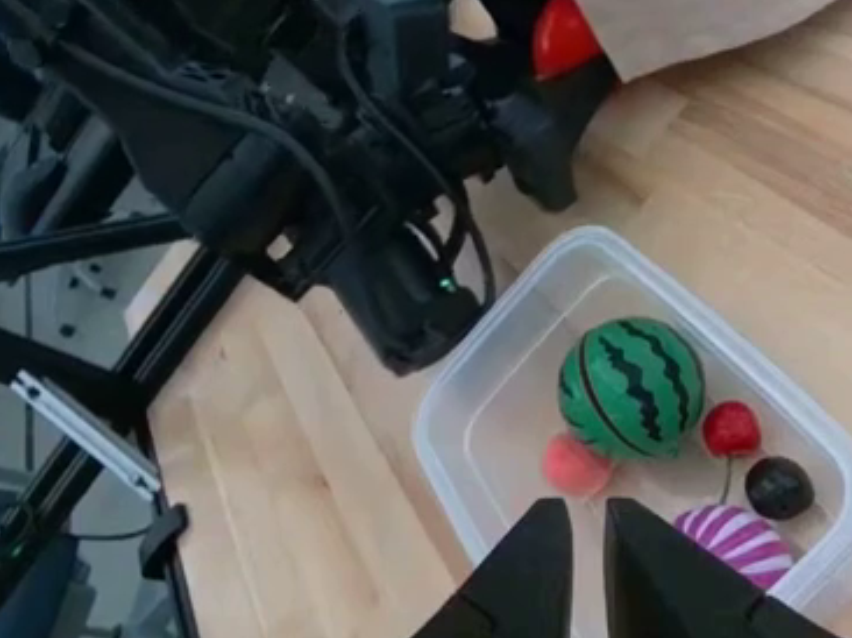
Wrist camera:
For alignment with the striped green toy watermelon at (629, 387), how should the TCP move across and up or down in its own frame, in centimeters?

Right by 2.9 centimetres, down by 4.3 centimetres.

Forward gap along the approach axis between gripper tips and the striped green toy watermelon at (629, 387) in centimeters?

Approximately 18.2 centimetres.

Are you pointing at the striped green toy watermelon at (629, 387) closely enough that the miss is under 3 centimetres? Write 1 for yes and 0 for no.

0

